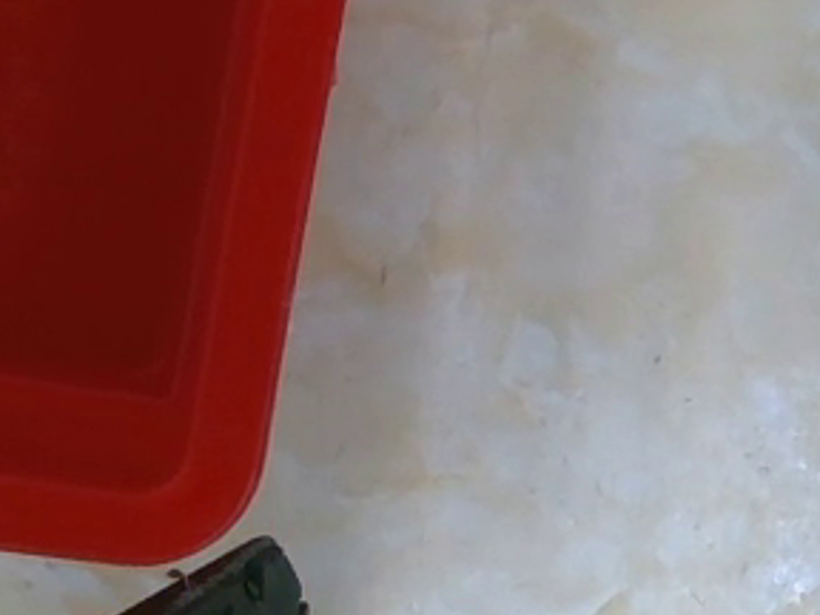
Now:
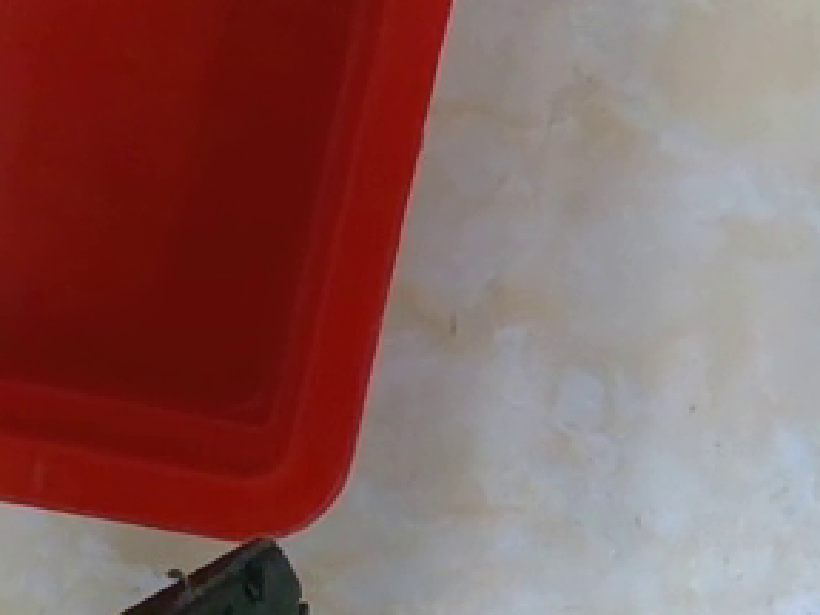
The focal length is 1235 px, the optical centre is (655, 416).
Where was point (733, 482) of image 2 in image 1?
[703, 441]
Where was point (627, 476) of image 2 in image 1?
[586, 438]
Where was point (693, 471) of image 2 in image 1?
[659, 430]
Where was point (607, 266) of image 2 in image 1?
[559, 200]
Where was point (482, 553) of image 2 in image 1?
[424, 529]
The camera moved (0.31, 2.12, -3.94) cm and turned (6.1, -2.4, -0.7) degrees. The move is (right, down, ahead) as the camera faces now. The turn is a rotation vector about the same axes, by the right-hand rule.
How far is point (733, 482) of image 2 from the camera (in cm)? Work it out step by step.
Match in image 1: (703, 441)
Lens distortion: small
Without the rotation = (703, 441) rotated by (-6.1, 2.4, 0.7) degrees = (754, 574)
Shift in y = 574 − 482 = 92 px
Pixels from centre = 574 − 416 = 158 px
Depth = (focal length × move down − pixels from centre × move ahead) ÷ shift = (1235 × 2.12 − 158 × (-3.94)) ÷ 92 = (2618.2 − (-622.52)) ÷ 92 = 3240.72 ÷ 92 = 35.2 cm
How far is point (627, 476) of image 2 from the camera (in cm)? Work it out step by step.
Match in image 1: (586, 438)
Lens distortion: small
Without the rotation = (586, 438) rotated by (-6.1, 2.4, 0.7) degrees = (636, 570)
Shift in y = 570 − 476 = 94 px
Pixels from centre = 570 − 416 = 154 px
Depth = (focal length × move down − pixels from centre × move ahead) ÷ shift = (1235 × 2.12 − 154 × (-3.94)) ÷ 94 = (2618.2 − (-606.76)) ÷ 94 = 3224.96 ÷ 94 = 34.3 cm
